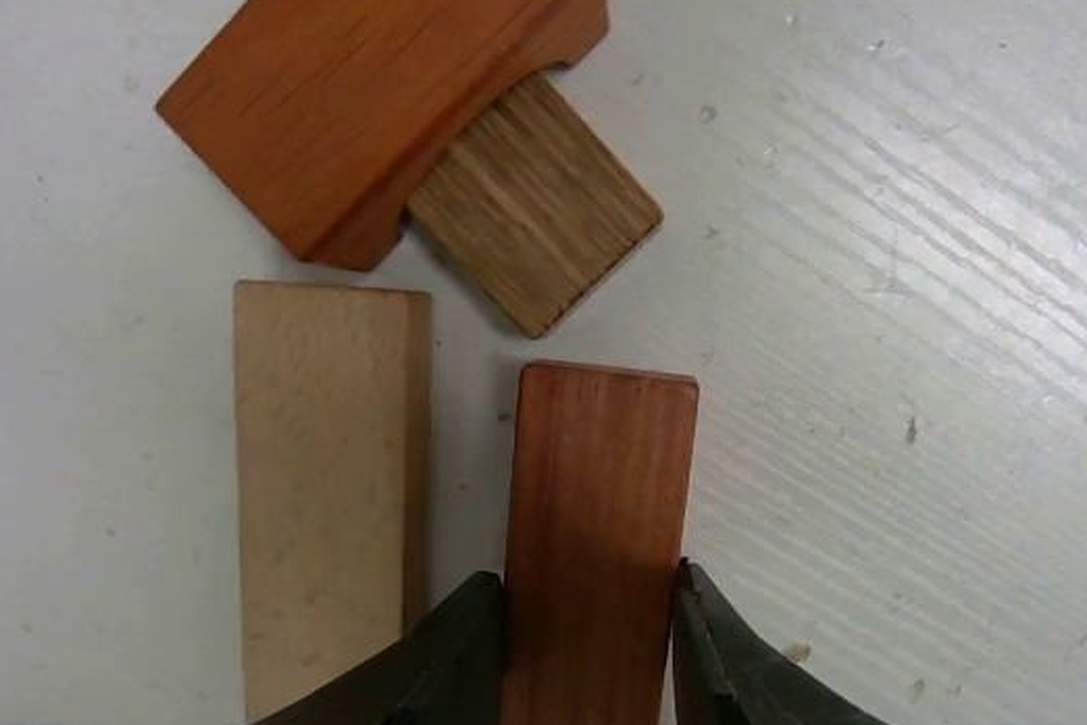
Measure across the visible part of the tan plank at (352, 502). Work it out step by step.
Real size ~ 3.2 cm
Edge pixels: (238, 502), (427, 502)
Apparent size = 427 - 238 = 189 px
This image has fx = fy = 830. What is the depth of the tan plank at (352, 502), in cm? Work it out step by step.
Distance = focal length * real size / apparent size = 830 * 3.2 / 189 = 14.1 cm
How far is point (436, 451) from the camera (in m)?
0.150
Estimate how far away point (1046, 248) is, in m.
0.138
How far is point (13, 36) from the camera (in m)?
0.137
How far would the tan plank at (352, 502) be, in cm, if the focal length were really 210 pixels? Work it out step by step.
Distance = focal length * real size / apparent size = 210 * 3.2 / 189 = 3.6 cm
